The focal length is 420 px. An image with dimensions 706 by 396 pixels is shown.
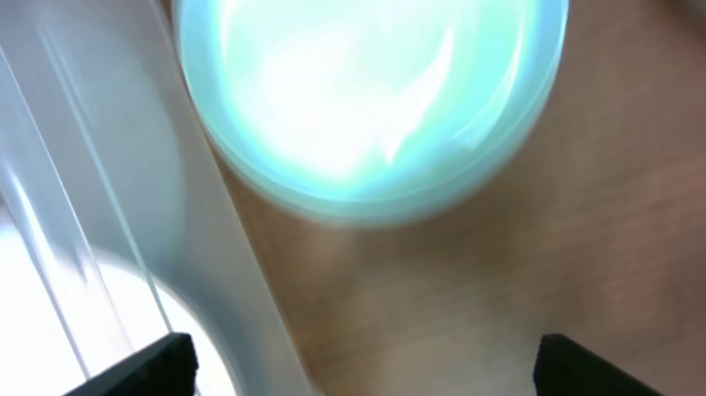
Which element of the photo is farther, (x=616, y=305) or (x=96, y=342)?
(x=96, y=342)

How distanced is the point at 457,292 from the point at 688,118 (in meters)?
0.136

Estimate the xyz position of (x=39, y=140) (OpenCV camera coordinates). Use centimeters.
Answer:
(-19.7, -3.6, 26.3)

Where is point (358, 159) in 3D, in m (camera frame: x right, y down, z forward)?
(0.003, -0.020, 0.223)

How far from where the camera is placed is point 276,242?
0.238m

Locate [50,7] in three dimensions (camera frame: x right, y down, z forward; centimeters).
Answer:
(-17.8, -11.3, 24.8)

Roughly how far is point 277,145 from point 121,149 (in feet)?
0.328

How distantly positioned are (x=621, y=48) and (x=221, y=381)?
0.282 meters

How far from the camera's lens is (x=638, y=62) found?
19.1 cm

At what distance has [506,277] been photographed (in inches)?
8.42

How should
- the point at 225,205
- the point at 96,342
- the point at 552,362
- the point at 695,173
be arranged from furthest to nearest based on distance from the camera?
the point at 96,342 > the point at 225,205 > the point at 695,173 > the point at 552,362

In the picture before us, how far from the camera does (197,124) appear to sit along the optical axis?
0.788 ft

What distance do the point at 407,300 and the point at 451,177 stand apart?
0.232ft

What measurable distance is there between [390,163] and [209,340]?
0.505 ft

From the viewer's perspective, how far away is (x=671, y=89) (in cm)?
19.0

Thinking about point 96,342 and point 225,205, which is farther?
point 96,342

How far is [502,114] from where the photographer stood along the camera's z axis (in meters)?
0.206

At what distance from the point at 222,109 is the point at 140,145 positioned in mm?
59

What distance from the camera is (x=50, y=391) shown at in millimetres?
279

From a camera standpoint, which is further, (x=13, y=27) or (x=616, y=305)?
(x=13, y=27)

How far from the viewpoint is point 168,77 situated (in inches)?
9.46

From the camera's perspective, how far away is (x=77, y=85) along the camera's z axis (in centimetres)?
25.2

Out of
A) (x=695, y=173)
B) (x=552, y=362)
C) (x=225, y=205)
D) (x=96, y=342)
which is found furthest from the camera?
(x=96, y=342)
